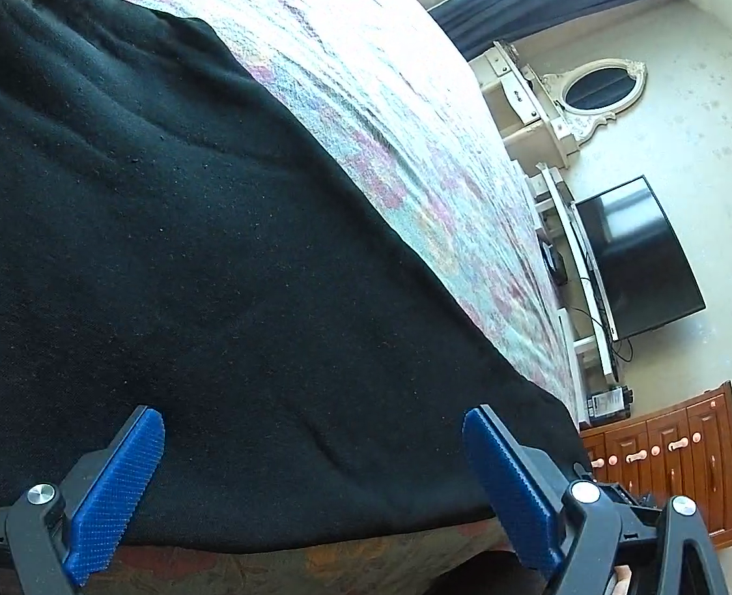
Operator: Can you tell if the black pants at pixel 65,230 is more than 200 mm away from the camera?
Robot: No
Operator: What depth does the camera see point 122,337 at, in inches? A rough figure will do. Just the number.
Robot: 5
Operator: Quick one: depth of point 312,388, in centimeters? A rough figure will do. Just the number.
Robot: 19
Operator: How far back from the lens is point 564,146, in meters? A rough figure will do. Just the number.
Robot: 2.27
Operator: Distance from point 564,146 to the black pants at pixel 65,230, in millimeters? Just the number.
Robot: 2772
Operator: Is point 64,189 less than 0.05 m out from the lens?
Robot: No
